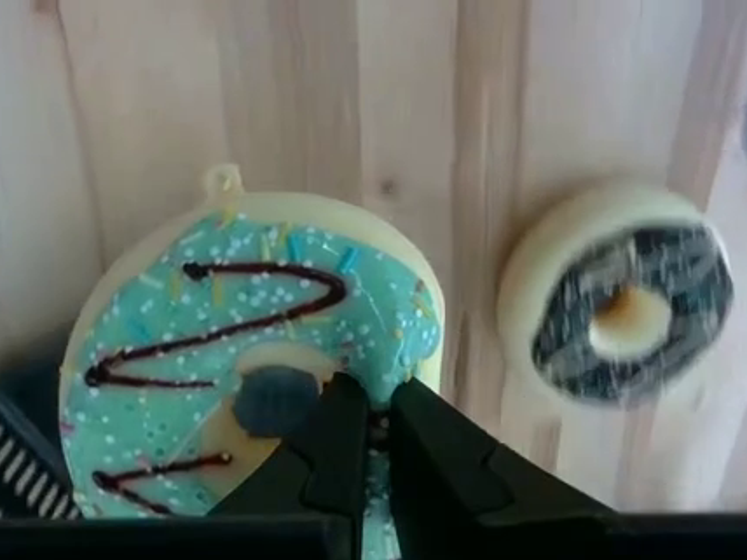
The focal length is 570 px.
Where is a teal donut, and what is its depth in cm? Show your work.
Position in the image: (233, 370)
Edges: (60, 423), (401, 235)
Span in pixels = √((401 − 60)² + (423 − 235)²) = 389 px
True span ≈ 6.7 cm
Distance from the camera = focal length × true span ÷ span in pixels = 570 × 6.7 ÷ 389 = 9.8 cm
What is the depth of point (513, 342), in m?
0.198
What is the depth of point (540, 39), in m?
0.179
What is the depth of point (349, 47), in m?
0.176
